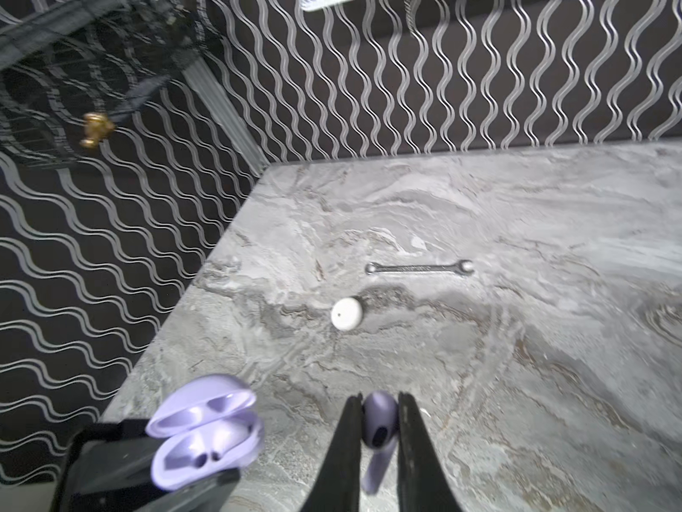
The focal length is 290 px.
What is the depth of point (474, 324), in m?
0.393
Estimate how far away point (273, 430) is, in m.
0.386
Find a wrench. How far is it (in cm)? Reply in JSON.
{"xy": [463, 267], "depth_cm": 44.7}
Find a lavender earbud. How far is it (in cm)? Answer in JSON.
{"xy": [381, 423], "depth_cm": 8.6}
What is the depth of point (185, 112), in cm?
64.5
